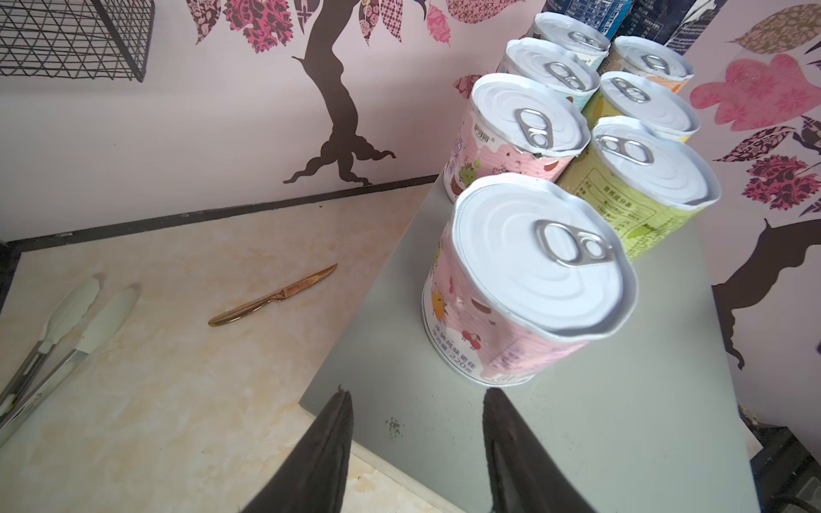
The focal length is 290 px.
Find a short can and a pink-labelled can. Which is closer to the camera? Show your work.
Short can: at (628, 95), depth ≈ 21.5 cm
Pink-labelled can: at (523, 132), depth ≈ 16.0 cm
Depths: 16.0 < 21.5
Closer to the camera: pink-labelled can
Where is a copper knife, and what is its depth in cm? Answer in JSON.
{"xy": [235, 314], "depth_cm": 46.9}
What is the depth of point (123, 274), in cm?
47.4
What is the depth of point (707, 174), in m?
0.172
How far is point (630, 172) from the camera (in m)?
0.158
